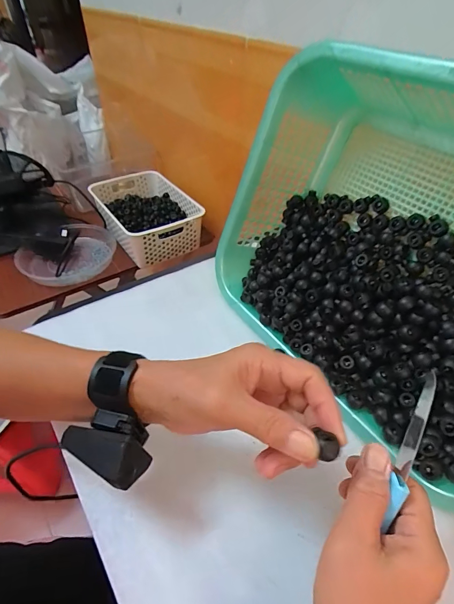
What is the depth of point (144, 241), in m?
0.915
